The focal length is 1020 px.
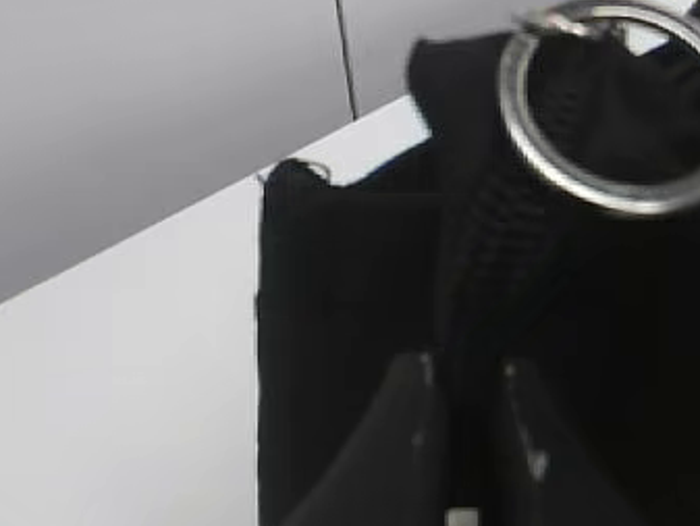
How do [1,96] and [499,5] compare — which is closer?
[1,96]

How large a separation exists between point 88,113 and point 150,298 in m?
0.152

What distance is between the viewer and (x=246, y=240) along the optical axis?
1.607ft

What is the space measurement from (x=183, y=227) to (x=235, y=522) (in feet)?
0.593

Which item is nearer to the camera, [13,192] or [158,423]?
[158,423]

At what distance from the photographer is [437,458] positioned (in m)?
0.095

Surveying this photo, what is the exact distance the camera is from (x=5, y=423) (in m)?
0.420

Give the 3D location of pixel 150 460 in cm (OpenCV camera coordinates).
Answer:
(-7.1, 7.1, 39.1)

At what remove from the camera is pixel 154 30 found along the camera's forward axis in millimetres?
567

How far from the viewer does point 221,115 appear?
620 millimetres

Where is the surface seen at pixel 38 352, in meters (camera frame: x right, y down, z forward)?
(-0.129, 0.036, 0.448)

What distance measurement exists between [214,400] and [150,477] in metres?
0.038

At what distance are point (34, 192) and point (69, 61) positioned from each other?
0.074 m

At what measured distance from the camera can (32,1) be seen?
518 millimetres

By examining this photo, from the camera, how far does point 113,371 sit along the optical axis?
429mm

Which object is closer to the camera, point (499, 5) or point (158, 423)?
point (158, 423)

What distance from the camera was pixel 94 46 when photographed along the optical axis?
550 mm
